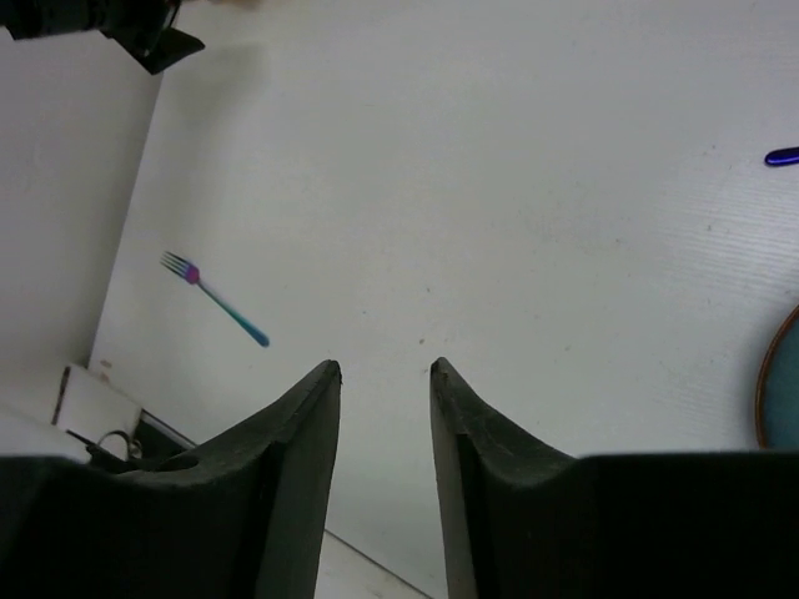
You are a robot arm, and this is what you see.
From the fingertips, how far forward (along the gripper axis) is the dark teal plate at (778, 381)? Around 3.1 in.
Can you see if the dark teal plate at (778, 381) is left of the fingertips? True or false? False.
